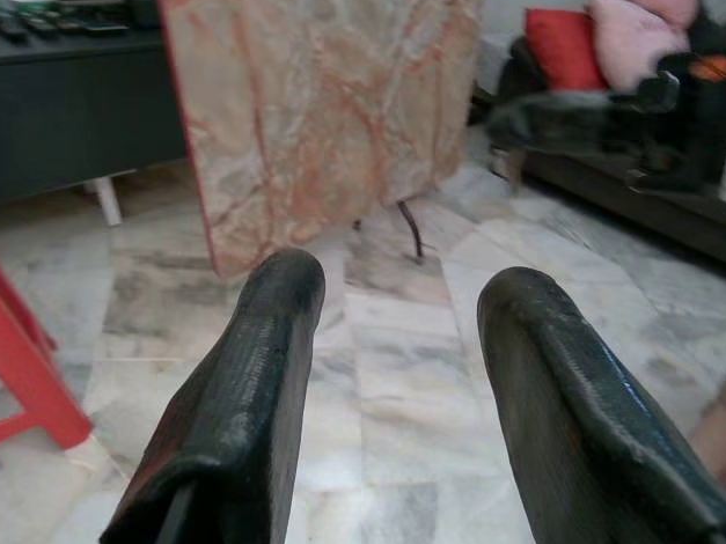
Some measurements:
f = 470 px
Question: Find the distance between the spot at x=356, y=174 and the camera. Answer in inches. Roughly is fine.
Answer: Around 44 inches.

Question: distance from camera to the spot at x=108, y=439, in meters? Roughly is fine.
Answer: Approximately 0.94 meters.

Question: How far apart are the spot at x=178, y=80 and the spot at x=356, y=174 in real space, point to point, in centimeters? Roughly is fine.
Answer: Around 48 centimeters.

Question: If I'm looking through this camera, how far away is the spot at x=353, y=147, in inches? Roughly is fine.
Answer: 43 inches or so.

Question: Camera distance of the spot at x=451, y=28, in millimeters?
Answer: Maybe 1145 millimeters.

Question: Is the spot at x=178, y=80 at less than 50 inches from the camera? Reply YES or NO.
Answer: YES.

